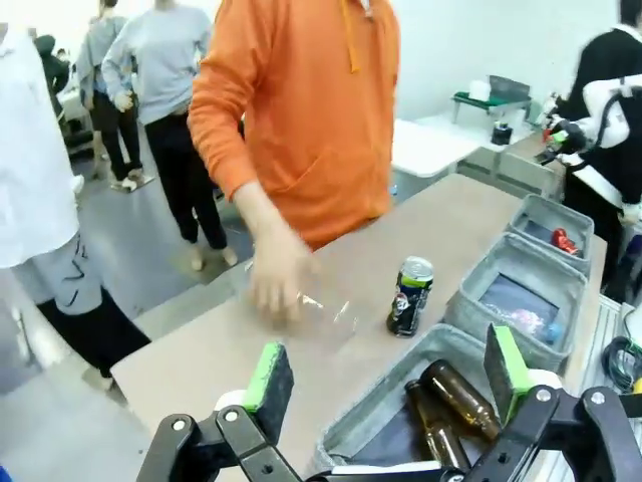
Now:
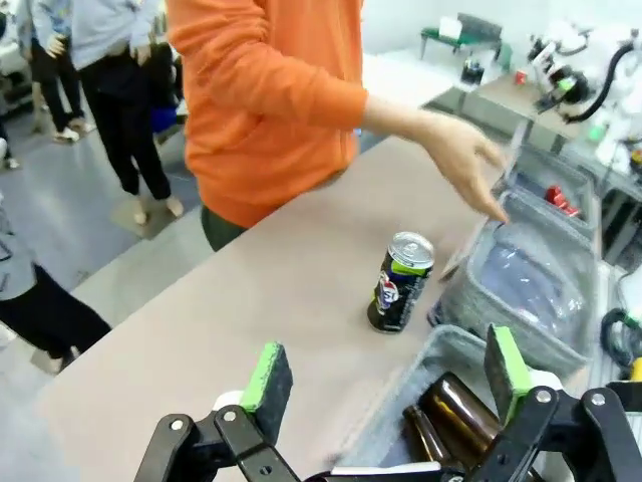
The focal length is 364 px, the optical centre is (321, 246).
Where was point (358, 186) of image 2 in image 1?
[387, 232]
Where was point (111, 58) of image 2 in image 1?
[175, 117]
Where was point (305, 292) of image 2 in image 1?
[339, 307]
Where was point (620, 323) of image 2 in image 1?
[622, 352]
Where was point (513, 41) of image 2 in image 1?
[542, 100]
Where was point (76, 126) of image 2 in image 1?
[134, 176]
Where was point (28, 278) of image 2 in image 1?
[96, 298]
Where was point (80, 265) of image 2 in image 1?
[136, 301]
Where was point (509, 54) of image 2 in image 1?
[538, 113]
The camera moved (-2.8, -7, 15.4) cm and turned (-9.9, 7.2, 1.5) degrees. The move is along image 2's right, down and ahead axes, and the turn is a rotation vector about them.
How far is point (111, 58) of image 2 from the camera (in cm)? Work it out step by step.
Match in image 1: (175, 117)
Lens distortion: too large to triangulate
Depth ≈ 115.2 cm
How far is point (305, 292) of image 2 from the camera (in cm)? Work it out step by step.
Match in image 1: (339, 307)
Lens distortion: small
Without the rotation = (339, 307) rotated by (9.9, -7.2, -1.5) degrees = (294, 244)
Parallax in y = 244 - 292 = -48 px
Pixels from centre = 244 - 246 = -2 px
Depth = (focal length × move down - pixels from centre × move ahead) / parallax = (364 × (-7) - (-2) × 15.4) / (-48) = (-2548 - (-30.8)) / (-48) = -2517.2 / (-48) = 52.4 cm
